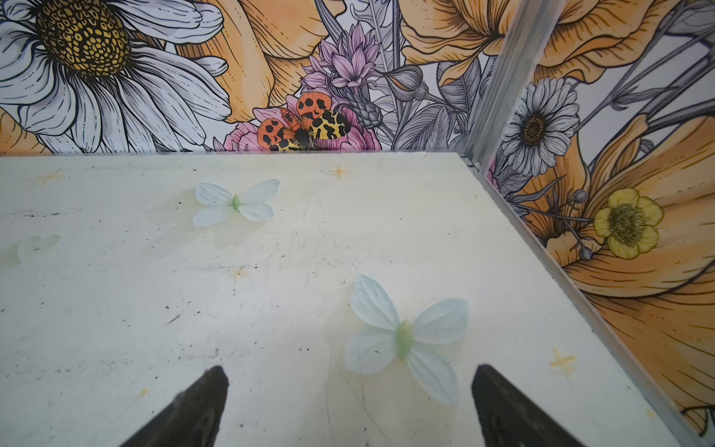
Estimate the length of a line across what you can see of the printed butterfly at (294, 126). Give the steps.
Physical size ~ 13.4 cm
Opposite edges: (258, 140), (334, 111)
Size in pixels = sqrt((334 - 258)**2 + (140 - 111)**2) = 81 px
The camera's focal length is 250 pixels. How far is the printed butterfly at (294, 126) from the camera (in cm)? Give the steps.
Distance from the camera = focal length * physical size / size in pixels = 250 * 13.4 / 81 = 41.4 cm
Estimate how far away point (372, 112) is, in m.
0.404
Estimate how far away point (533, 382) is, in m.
0.182
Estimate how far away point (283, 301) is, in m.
0.218
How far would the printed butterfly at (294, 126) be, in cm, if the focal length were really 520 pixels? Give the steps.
Distance from the camera = focal length * physical size / size in pixels = 520 * 13.4 / 81 = 86.0 cm
